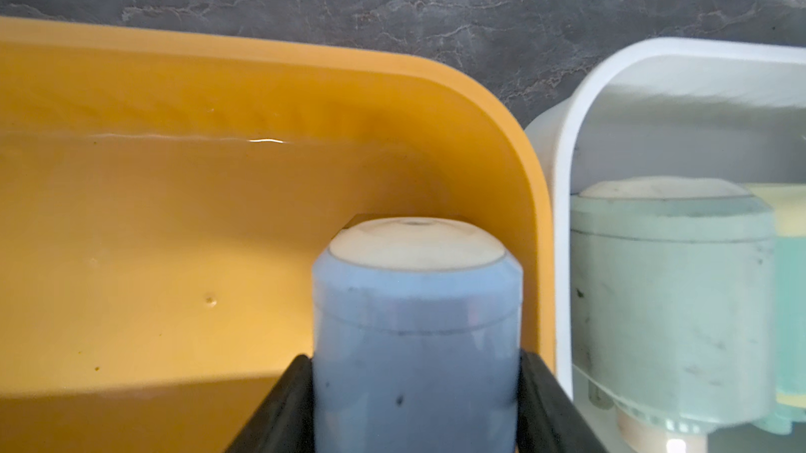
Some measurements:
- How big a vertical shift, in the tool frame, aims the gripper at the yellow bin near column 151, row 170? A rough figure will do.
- up: 3 centimeters
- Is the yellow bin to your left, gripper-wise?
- yes
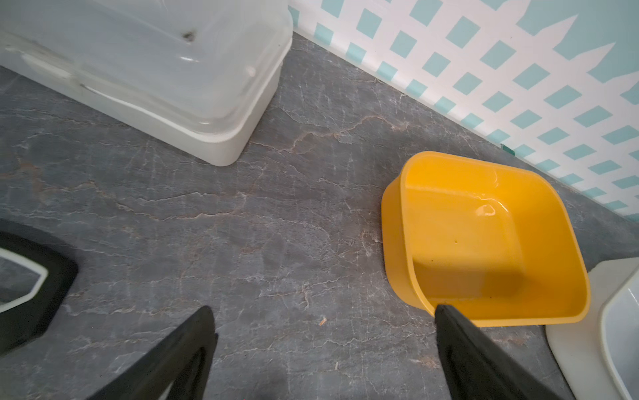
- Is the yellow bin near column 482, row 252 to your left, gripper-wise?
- no
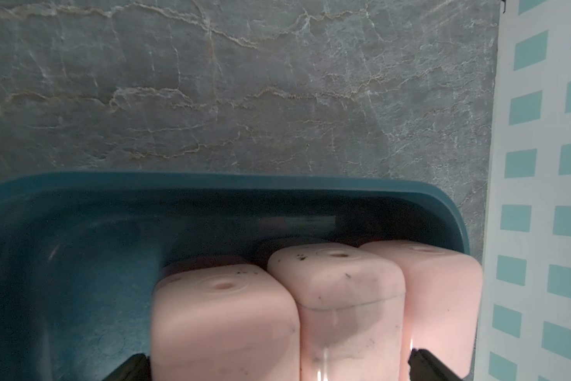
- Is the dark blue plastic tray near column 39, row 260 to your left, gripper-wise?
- yes
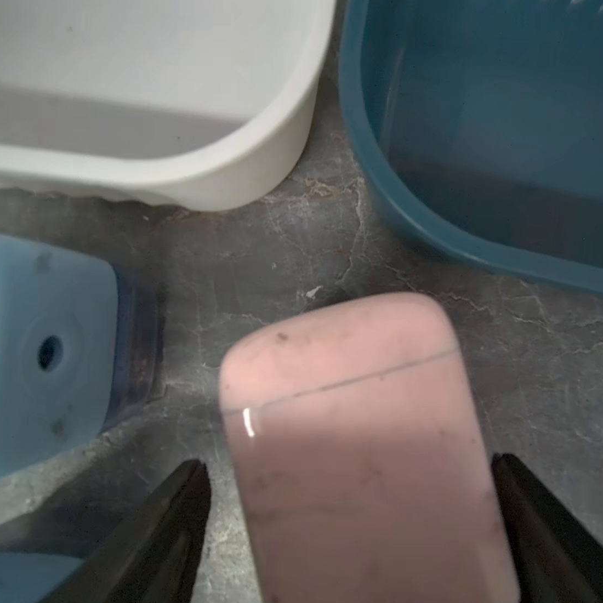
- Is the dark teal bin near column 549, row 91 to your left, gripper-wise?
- no
